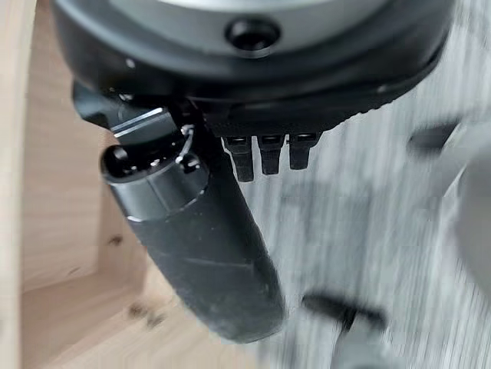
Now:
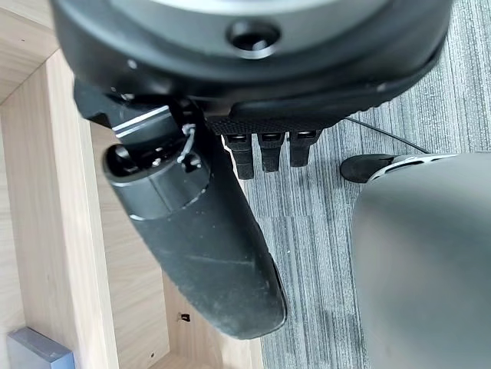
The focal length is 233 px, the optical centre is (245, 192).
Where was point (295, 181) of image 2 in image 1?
hidden
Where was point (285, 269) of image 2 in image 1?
hidden
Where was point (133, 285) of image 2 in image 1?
[62, 196]
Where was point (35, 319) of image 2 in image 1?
out of view
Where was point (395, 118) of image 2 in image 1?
hidden
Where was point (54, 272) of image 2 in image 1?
out of view
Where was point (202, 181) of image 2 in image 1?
on the gripper
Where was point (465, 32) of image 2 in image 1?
hidden
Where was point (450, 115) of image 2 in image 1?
hidden
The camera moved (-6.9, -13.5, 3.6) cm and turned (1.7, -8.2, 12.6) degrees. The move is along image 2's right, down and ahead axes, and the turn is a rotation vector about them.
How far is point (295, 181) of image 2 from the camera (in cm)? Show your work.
In image 1: hidden, so can't triangulate
Depth ≈ 64.7 cm
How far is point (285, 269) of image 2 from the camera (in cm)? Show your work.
In image 1: hidden, so can't triangulate
Depth ≈ 68.3 cm
